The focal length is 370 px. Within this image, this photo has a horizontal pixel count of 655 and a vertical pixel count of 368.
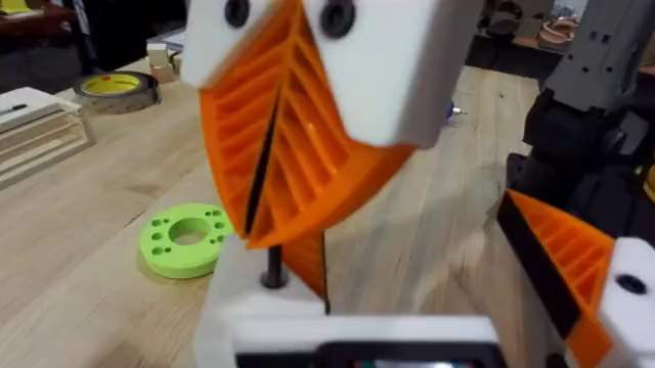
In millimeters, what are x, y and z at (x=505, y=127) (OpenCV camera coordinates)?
(310, -104, 641)

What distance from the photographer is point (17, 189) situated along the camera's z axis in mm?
415

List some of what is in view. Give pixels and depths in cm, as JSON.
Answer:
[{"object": "thin dark screw", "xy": [272, 276], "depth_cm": 12.9}, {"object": "orange wedge", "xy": [309, 261], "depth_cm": 16.9}]

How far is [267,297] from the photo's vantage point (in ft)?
0.400

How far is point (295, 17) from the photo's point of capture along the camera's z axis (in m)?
0.126

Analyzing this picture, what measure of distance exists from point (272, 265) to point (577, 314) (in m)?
0.141

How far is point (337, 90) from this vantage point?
111mm

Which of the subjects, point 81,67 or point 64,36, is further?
point 64,36

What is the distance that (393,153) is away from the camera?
115mm

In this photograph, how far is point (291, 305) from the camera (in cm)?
12.0

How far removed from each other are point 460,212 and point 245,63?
1.214ft

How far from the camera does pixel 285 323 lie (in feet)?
0.292

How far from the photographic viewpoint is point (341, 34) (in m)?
0.108

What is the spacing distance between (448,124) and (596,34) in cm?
29.9

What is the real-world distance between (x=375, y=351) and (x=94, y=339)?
0.292m

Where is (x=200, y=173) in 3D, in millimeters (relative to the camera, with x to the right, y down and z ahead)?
(-156, -18, 466)

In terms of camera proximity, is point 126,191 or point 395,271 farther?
point 126,191

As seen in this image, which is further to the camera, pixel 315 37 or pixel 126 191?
pixel 126 191
